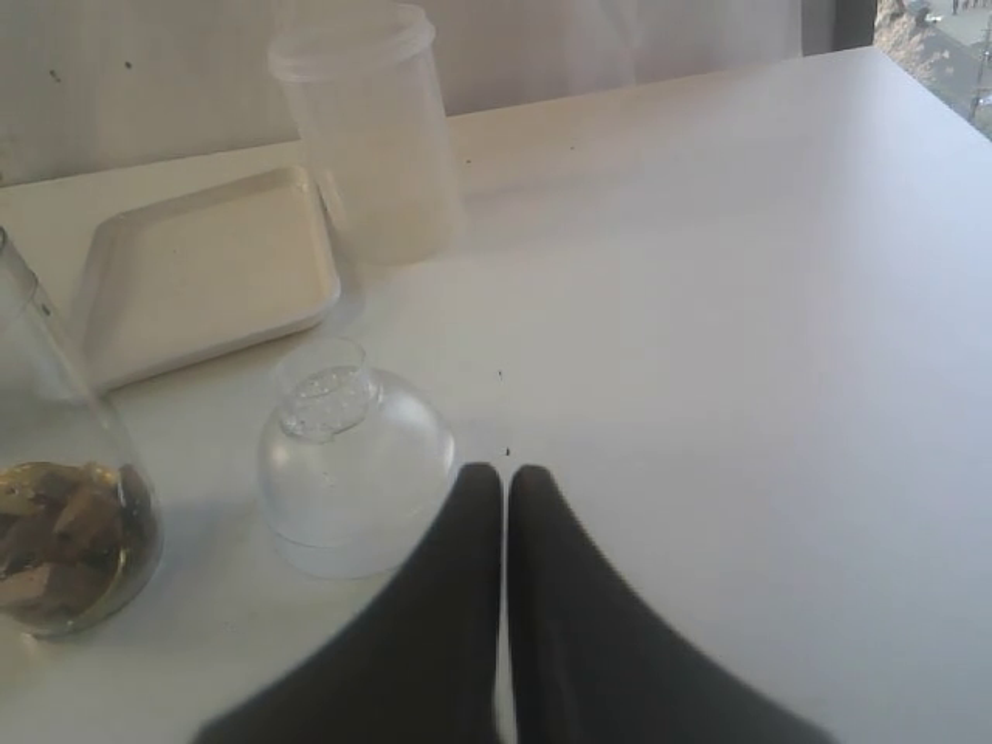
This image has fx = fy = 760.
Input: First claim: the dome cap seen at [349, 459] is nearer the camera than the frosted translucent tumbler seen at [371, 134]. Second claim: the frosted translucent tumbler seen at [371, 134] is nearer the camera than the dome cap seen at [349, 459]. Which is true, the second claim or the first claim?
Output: The first claim.
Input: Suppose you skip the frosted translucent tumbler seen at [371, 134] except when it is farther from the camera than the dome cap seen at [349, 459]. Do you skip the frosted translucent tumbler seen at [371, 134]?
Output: No.
